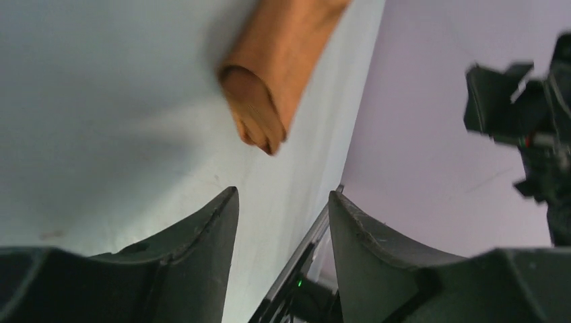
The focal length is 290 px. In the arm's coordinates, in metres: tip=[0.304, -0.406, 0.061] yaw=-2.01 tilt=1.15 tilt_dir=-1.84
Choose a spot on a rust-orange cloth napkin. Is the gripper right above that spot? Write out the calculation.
Rust-orange cloth napkin: pixel (268, 64)
Where the gripper would land: (209, 172)
Error right in the image ≈ 0.026 m
Error up in the image ≈ 0.057 m
Image right, in the arm's axes = (cos(yaw), sin(yaw)) = (cos(-2.01), sin(-2.01)) = (-0.425, -0.905)
Image up, in the arm's axes = (-sin(yaw), cos(yaw)) = (0.905, -0.425)
Move = error right × image right + error up × image up = 0.026 × (-0.425, -0.905) + 0.057 × (0.905, -0.425) = (0.041, -0.048) m
New position = tip + move = (0.304, -0.406) + (0.041, -0.048) = (0.345, -0.454) m
Length of the move = √(0.041² + (-0.048)²) = 0.063 m
Lined up (within 0.02 m)? 0.063 ≥ 0.02, so no
